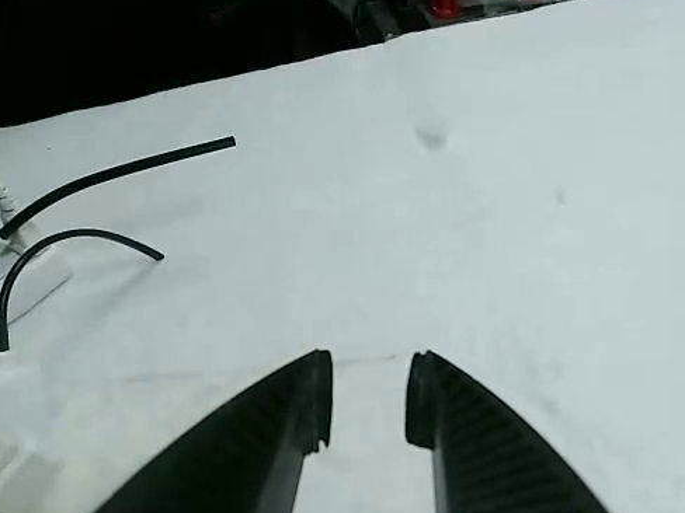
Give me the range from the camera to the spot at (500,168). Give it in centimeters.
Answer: 34.2 centimeters
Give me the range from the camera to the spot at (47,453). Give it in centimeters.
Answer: 26.9 centimeters
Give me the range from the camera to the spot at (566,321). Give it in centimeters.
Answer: 27.2 centimeters
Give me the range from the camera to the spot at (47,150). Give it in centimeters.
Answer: 41.6 centimeters
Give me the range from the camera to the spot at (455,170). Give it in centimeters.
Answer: 34.6 centimeters
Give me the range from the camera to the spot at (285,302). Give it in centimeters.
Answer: 30.3 centimeters
